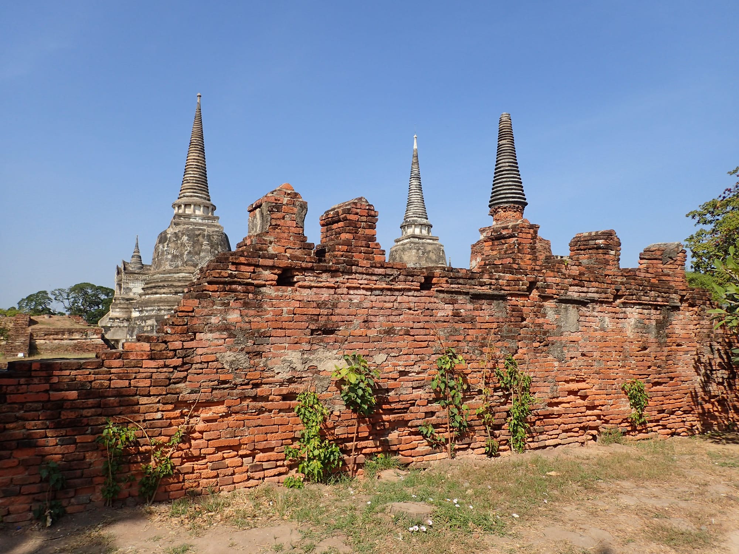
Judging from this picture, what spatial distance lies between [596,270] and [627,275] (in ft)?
2.33

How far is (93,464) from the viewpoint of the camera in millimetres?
4848

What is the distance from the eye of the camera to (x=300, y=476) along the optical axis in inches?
229

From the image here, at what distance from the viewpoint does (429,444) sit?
6754 millimetres

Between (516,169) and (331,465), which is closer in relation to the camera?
(331,465)

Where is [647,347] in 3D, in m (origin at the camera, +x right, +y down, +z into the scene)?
(4.83, 1.22, 8.91)

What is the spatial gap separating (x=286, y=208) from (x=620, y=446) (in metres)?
6.35

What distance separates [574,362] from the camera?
807 centimetres

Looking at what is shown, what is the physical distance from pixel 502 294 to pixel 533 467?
238cm

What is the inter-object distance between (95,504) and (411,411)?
3637mm

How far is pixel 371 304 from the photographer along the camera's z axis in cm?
651

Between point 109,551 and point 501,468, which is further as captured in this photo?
point 501,468

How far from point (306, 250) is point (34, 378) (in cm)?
300

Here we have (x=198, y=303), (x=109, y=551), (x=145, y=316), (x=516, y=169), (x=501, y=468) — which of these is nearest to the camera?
(x=109, y=551)

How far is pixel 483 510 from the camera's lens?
17.4ft

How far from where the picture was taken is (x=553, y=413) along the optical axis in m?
7.82

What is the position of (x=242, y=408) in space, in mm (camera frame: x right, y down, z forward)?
(-1392, 1440, 5625)

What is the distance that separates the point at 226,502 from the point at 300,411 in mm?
1206

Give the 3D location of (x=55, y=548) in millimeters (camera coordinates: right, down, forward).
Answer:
(-2569, 2227, 4203)

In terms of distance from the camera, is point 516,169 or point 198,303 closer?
point 198,303

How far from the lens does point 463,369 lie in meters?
7.07

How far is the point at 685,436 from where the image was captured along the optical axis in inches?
359

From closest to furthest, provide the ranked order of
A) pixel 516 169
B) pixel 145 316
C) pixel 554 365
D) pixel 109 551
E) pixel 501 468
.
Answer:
pixel 109 551
pixel 501 468
pixel 554 365
pixel 145 316
pixel 516 169
